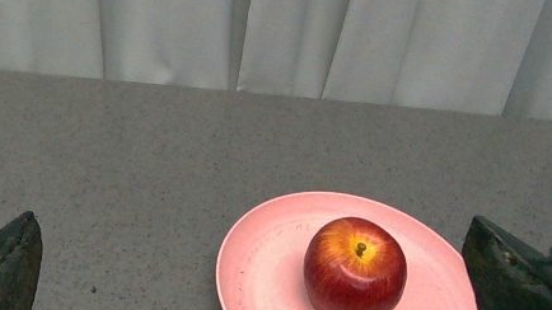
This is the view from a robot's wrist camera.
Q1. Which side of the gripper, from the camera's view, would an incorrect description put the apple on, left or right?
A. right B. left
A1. B.

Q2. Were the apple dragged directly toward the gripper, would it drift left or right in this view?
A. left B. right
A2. A.

